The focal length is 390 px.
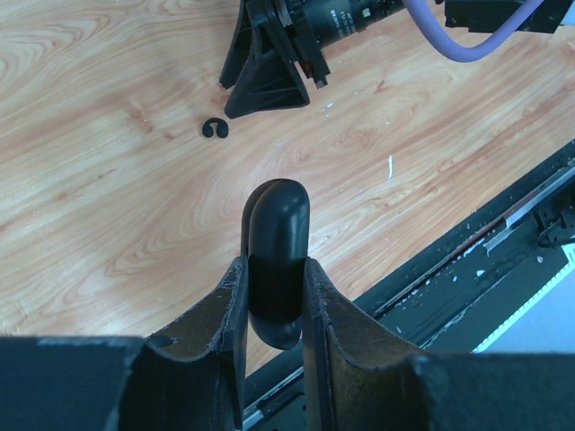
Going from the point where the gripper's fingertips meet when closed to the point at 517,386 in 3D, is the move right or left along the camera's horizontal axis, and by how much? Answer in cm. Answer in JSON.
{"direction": "right", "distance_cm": 2.3}

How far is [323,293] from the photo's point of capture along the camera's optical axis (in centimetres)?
10.7

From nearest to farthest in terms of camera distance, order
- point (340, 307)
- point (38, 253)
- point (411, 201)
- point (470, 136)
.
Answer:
point (340, 307)
point (38, 253)
point (411, 201)
point (470, 136)

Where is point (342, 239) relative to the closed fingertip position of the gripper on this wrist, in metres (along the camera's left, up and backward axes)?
(-0.068, -0.009, -0.303)

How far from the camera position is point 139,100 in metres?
0.380

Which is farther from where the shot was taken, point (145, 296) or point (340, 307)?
point (145, 296)

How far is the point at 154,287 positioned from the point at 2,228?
14.1 cm

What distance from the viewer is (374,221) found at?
0.468 metres

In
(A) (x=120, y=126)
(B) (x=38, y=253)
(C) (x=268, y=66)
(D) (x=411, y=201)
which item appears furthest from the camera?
(D) (x=411, y=201)

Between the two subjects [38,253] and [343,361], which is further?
[38,253]

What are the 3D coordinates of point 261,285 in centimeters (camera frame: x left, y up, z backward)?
(0.9, -2.5, -14.0)

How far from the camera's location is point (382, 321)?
18.45 inches

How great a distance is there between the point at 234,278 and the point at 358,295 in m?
0.363

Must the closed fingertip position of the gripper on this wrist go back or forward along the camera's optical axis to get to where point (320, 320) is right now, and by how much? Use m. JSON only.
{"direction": "back", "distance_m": 0.057}

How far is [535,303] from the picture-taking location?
21.79 inches

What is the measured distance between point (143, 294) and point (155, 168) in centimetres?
12.4

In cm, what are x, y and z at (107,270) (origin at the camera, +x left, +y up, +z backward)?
(17.1, -5.3, -36.4)

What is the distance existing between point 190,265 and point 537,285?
19.17 inches

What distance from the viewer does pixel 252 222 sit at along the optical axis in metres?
0.142

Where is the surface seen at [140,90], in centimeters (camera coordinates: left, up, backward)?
(14.5, 12.4, -38.0)

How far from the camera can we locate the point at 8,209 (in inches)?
13.30

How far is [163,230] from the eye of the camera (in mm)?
384

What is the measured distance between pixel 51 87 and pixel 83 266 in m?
0.168

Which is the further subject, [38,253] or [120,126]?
[120,126]

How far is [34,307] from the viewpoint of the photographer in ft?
1.123

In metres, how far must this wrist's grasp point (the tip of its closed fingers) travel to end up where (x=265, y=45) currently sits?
0.201

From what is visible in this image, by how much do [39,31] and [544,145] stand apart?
65.0cm
